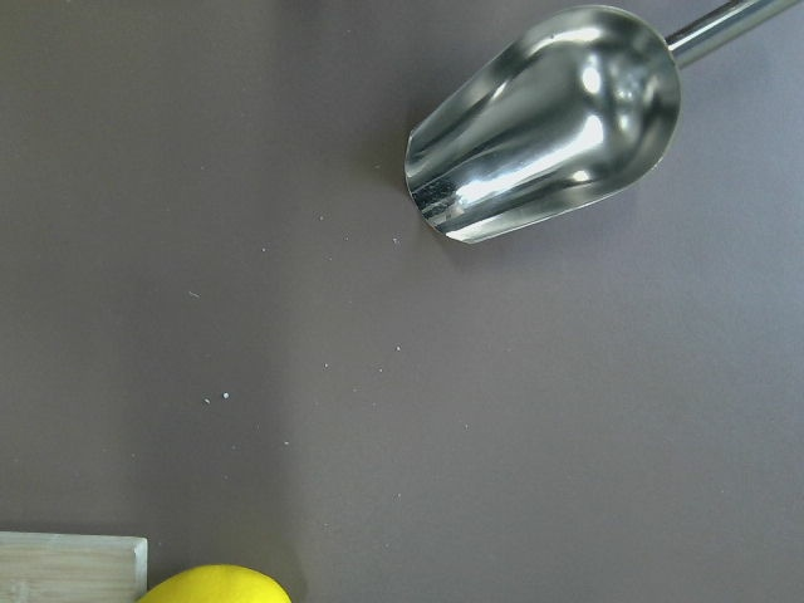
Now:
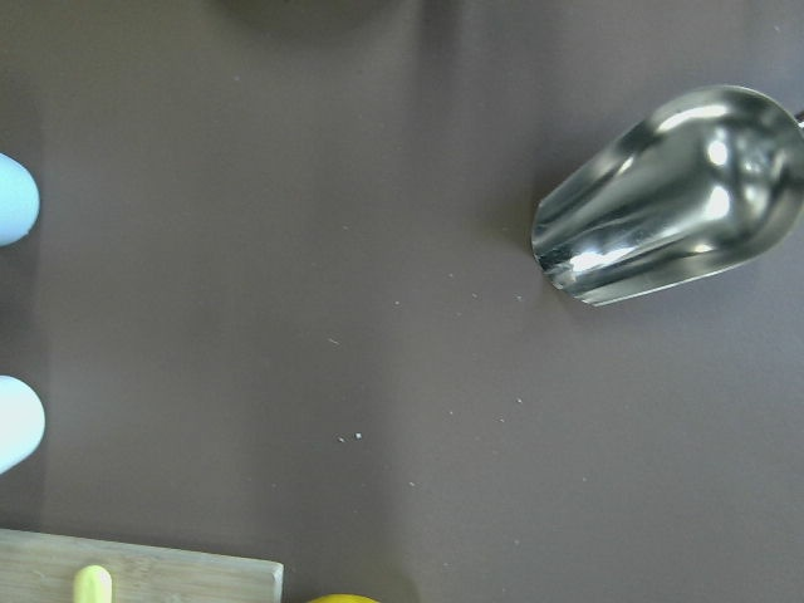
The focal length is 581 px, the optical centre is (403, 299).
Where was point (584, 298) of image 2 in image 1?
[459, 236]
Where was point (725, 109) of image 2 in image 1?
[597, 33]
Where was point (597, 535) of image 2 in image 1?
[482, 483]
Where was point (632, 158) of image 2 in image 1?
[506, 83]
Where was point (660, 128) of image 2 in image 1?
[533, 51]
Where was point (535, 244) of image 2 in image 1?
[409, 180]
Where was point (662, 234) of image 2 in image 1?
[538, 165]
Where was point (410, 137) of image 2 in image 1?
[269, 64]
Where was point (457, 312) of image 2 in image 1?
[330, 256]
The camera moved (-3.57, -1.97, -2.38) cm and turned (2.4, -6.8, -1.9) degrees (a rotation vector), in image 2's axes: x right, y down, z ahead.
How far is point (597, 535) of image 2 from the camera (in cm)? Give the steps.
Same point in image 1: (482, 483)
Lens distortion: small
Corrected for the turn = (482, 483) rotated by (-2.4, 6.8, 1.9) degrees = (549, 519)
Disparity in x = 549 - 597 = -48 px
Pixels from centre = 549 - 403 = 146 px
Depth = (focal length * move right - pixels from centre * move ahead) / disparity = (581 * (-3.57) - 146 * (-2.38)) / (-48) = (-2074.17 - (-347.48)) / (-48) = -1726.69 / (-48) = 36.0 cm
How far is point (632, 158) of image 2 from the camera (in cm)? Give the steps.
Same point in image 1: (506, 83)
Lens distortion: small
Corrected for the turn = (506, 83) rotated by (-2.4, 6.8, 1.9) degrees = (584, 109)
Disparity in y = 109 - 158 = -49 px
Pixels from centre = 109 - 299 = -190 px
Depth = (focal length * move down - pixels from centre * move ahead) / disparity = (581 * (-1.97) - (-190) * (-2.38)) / (-49) = (-1144.57 - 452.2) / (-49) = -1596.77 / (-49) = 32.6 cm
